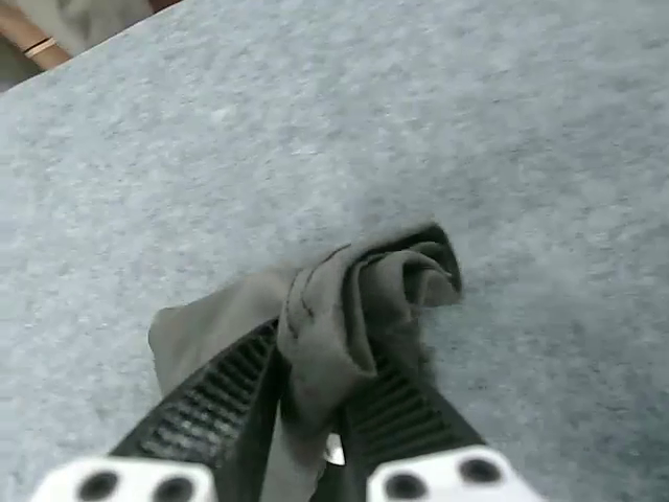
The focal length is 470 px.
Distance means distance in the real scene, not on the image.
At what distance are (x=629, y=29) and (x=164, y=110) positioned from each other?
28.9 centimetres

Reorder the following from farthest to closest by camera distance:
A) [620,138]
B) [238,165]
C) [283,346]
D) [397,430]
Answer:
[238,165]
[620,138]
[283,346]
[397,430]

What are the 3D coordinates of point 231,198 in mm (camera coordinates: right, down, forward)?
(-64, -30, 312)

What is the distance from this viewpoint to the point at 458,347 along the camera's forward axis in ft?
0.885

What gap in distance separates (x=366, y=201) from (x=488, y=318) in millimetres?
98

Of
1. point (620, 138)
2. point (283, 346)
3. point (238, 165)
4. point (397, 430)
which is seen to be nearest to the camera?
point (397, 430)

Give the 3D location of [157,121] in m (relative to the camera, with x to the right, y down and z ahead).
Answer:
(-0.119, -0.085, 0.332)

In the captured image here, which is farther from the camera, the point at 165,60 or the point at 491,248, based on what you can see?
the point at 165,60

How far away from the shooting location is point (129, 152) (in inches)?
13.23

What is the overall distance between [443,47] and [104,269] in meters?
0.268

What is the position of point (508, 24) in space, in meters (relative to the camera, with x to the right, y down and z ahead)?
(0.104, -0.127, 0.276)

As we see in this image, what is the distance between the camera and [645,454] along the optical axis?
241mm

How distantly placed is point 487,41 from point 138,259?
0.861 ft

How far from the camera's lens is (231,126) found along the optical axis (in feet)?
1.038

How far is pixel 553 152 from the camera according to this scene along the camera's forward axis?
0.265 m

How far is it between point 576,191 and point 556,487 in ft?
0.518

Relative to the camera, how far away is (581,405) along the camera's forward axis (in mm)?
251

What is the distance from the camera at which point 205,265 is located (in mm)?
314

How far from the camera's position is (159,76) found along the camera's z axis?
33.5cm

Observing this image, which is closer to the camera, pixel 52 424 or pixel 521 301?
pixel 521 301

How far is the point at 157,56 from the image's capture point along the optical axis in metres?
0.337

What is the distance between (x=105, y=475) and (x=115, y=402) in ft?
0.925

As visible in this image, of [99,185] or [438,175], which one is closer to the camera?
[438,175]
